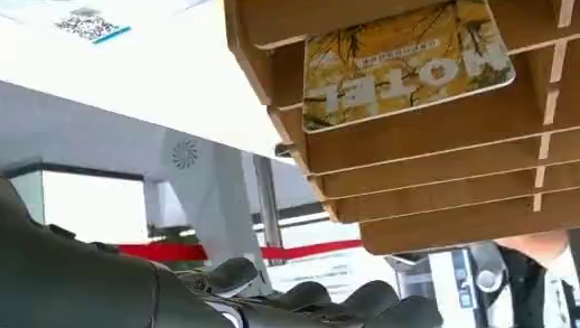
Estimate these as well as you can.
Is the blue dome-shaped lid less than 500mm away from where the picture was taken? This photo doesn't show any blue dome-shaped lid.
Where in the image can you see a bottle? I can't find the bottle in this picture.
